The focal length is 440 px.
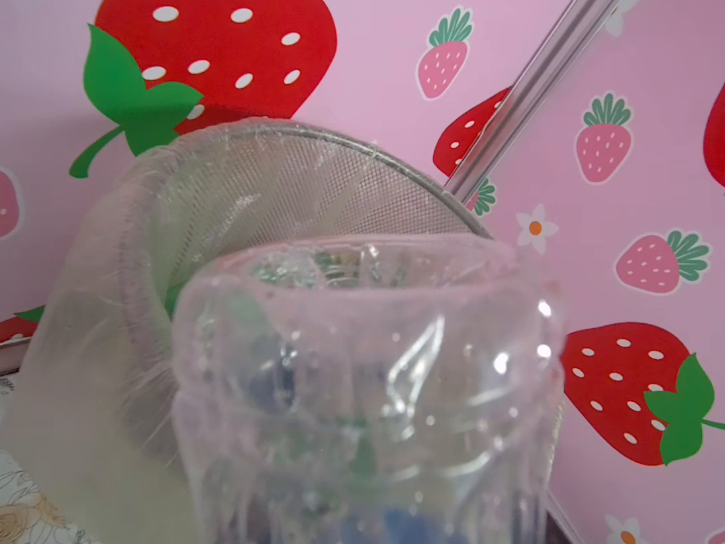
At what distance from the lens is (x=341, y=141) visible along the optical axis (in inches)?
12.82

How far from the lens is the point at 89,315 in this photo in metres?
0.19

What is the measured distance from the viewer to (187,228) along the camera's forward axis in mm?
285

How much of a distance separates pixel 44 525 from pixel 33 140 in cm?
26.7

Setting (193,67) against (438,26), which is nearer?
(193,67)

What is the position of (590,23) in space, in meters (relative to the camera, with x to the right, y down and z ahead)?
(0.258, -0.263, 0.474)

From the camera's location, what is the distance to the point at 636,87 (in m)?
0.46

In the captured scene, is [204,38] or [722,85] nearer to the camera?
[204,38]

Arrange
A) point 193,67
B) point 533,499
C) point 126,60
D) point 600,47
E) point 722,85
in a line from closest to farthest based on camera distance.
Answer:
point 533,499, point 126,60, point 193,67, point 722,85, point 600,47

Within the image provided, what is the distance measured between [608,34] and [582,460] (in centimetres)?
50.1

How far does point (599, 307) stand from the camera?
533 mm

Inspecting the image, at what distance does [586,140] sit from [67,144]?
0.51 m

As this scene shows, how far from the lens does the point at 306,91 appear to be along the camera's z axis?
39.5 cm

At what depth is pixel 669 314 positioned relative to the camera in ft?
1.57

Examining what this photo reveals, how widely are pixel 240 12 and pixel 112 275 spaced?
0.21 m

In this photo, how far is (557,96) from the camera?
528 mm

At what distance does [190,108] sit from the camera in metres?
0.35

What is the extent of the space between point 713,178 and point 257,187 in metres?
0.45

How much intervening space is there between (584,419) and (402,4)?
515mm

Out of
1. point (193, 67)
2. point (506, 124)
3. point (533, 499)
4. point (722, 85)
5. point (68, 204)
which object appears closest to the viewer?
point (533, 499)

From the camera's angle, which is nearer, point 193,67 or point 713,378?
point 193,67

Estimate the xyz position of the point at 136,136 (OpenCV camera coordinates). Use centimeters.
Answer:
(-16.8, -9.5, 34.6)

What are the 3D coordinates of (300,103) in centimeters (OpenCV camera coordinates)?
(-5.4, -14.3, 40.4)
